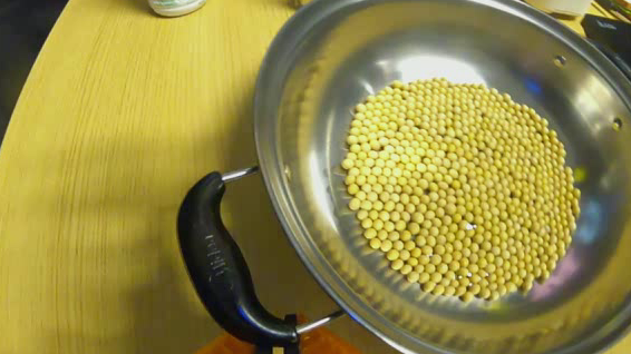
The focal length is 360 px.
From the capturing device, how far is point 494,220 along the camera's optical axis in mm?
205

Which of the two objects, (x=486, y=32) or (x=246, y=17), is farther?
(x=246, y=17)

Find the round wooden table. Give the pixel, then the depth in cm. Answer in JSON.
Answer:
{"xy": [88, 173], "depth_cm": 20.8}

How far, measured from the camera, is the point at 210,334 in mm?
170

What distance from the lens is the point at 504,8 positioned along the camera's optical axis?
222mm

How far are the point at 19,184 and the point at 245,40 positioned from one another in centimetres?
23.2

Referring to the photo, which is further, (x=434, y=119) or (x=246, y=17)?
(x=246, y=17)

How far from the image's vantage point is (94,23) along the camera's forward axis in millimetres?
291

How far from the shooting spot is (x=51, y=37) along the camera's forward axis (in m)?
0.28

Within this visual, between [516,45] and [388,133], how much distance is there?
148 mm

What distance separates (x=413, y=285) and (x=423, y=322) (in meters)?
0.03

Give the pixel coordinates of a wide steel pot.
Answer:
(289,82)

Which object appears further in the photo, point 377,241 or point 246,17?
point 246,17

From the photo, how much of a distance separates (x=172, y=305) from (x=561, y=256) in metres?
0.25

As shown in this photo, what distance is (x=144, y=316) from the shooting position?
0.554 feet

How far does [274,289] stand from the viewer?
0.19 m

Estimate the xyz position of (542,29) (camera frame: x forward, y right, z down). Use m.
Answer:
(0.222, 0.188, -0.129)

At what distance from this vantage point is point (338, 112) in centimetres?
22.5

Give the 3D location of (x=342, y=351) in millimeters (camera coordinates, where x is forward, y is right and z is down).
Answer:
(112, 11, 70)
